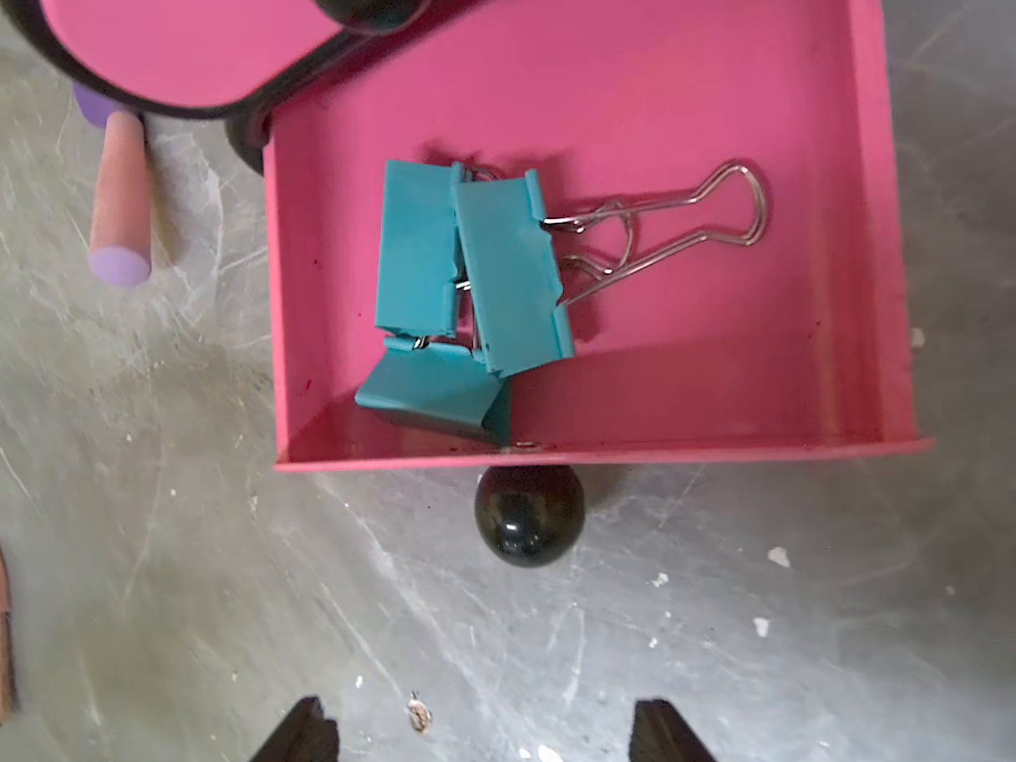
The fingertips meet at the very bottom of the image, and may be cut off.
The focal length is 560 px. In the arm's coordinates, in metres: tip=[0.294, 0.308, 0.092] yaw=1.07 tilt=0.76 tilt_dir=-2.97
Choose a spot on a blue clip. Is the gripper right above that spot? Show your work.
Blue clip: at (508, 252)
Going straight down, the gripper lands at: (622, 618)
Gap right in the image ≈ -0.020 m
Gap up in the image ≈ 0.097 m
Image right, in the arm's axes = (cos(yaw), sin(yaw)) = (cos(1.07), sin(1.07)) = (0.480, 0.877)
Image up, in the arm's axes = (-sin(yaw), cos(yaw)) = (-0.877, 0.480)
Move = gap right × image right + gap up × image up = -0.020 × (0.480, 0.877) + 0.097 × (-0.877, 0.480) = (-0.095, 0.029) m
New position = tip + move = (0.294, 0.308) + (-0.095, 0.029) = (0.199, 0.337) m
Distance to move = √((-0.095)² + 0.029²) = 0.099 m
Lined up (within 0.02 m)? 0.099 ≥ 0.02, so no
